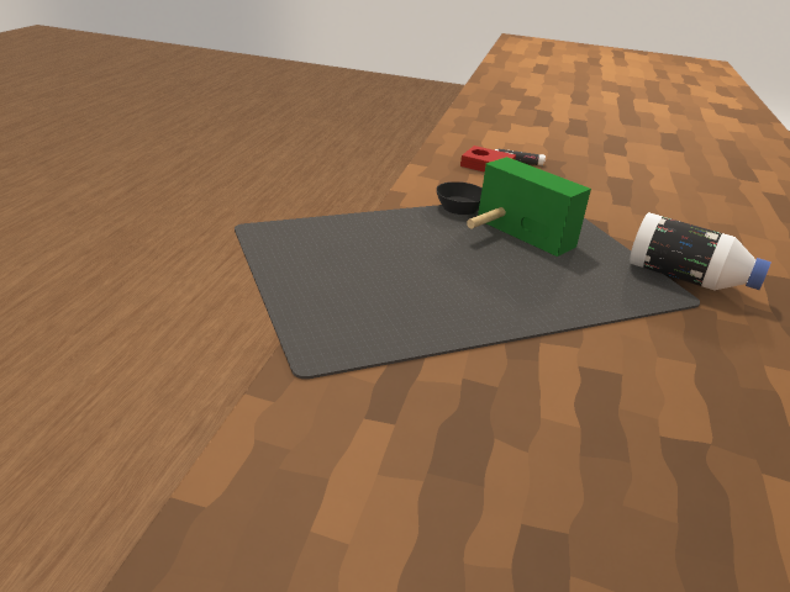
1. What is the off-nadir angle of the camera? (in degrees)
About 58 degrees
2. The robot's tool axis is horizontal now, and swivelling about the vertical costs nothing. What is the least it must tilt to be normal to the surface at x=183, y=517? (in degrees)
About 90 degrees
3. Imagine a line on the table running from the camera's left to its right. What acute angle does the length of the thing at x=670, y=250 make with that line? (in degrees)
About 33 degrees
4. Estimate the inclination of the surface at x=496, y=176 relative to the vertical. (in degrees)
About 1 degree
